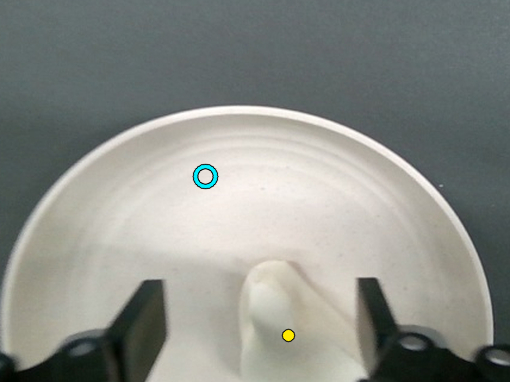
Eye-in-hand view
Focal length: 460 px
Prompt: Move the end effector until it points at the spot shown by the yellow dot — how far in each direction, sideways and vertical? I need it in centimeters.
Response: 0.9 cm right, 2.0 cm down.

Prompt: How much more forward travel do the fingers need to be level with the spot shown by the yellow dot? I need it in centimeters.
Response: ~2.6 cm.

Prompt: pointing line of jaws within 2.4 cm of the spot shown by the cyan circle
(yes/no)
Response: No.

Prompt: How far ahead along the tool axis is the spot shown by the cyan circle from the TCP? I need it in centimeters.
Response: ~3.3 cm.

